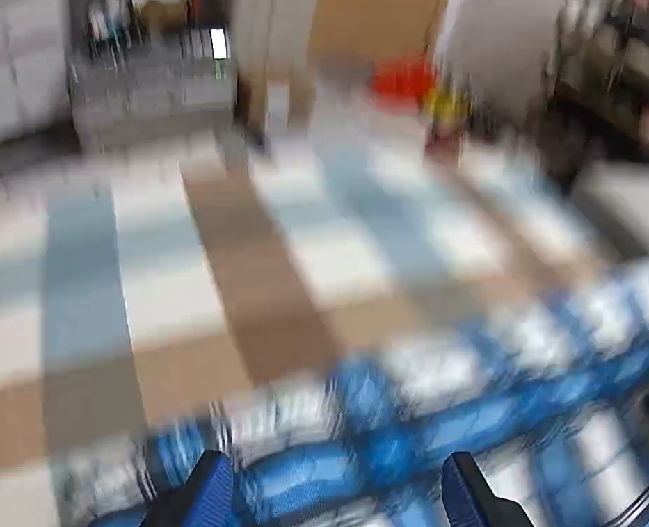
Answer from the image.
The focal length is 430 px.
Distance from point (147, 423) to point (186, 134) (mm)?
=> 1140 mm
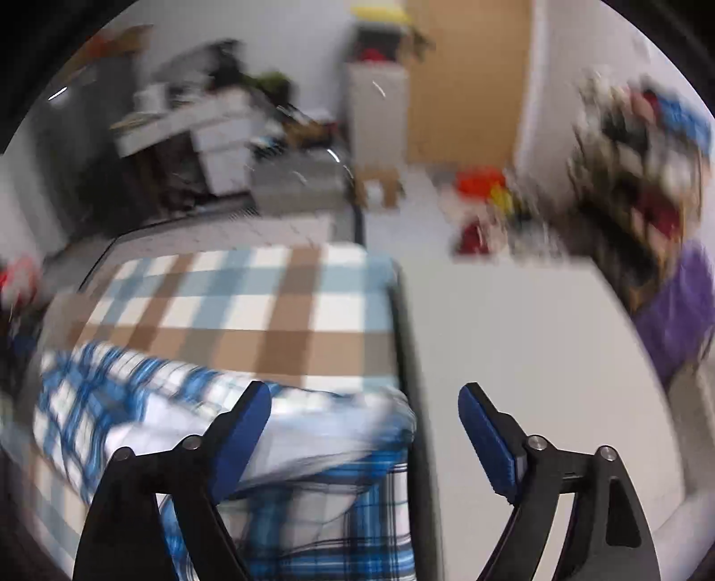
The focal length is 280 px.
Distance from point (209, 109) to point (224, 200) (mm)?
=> 638 mm
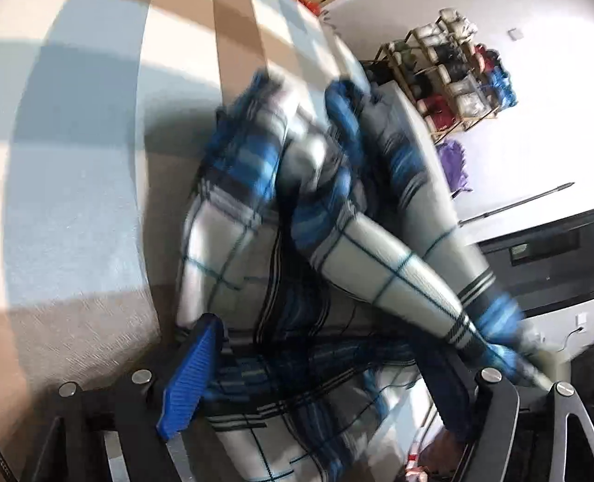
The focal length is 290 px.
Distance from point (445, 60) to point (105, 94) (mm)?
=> 1645 mm
